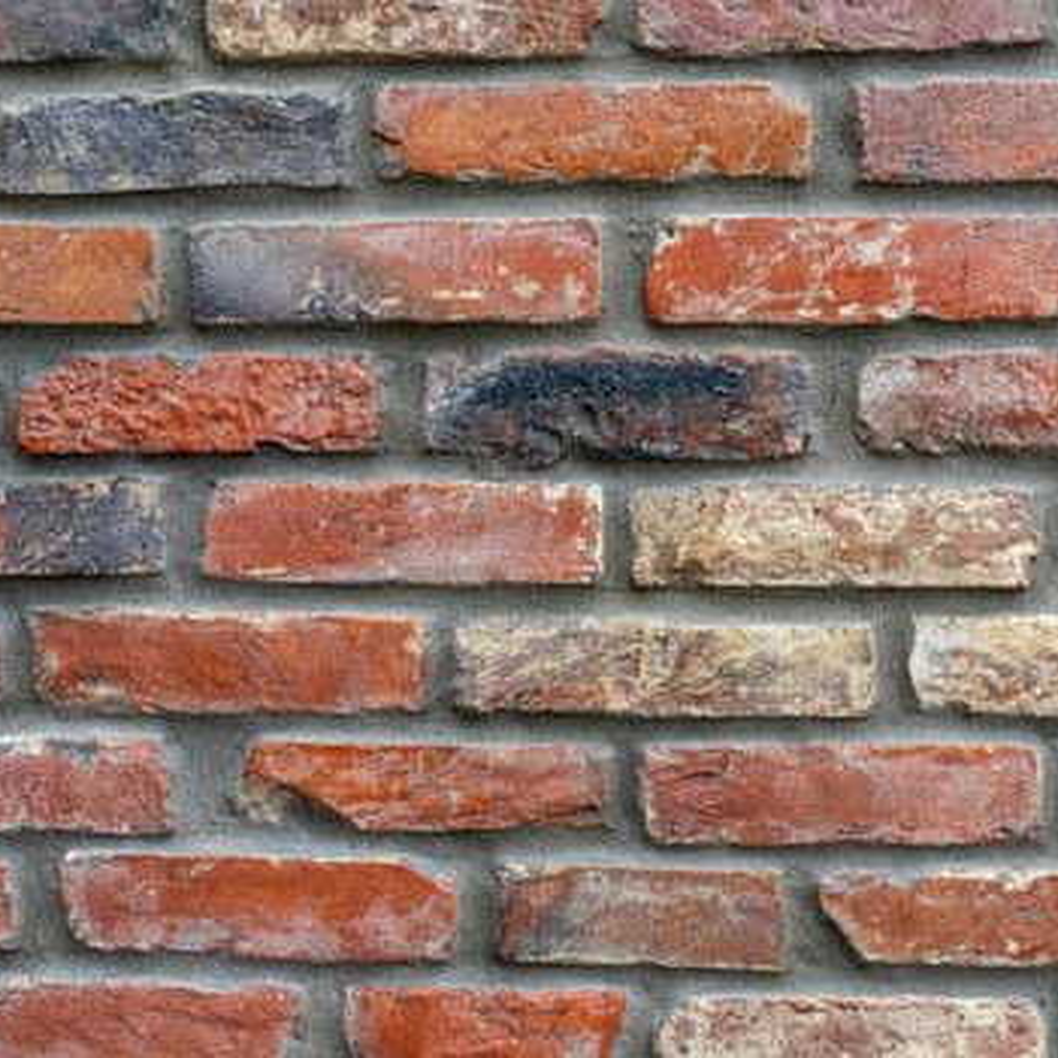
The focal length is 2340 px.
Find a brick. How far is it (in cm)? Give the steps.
Location: (593, 131)
Edge pixels: (376, 131), (811, 134)
Size in the image = √((811 - 376)² + (134 - 131)²) = 435 px
True size ≈ 21.5 cm
Distance from the camera = focal length × true size / size in the image = 2340 × 21.5 / 435 = 115.7 cm
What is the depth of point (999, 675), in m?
1.16
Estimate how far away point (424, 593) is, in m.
1.17
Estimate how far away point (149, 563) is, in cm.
117.3
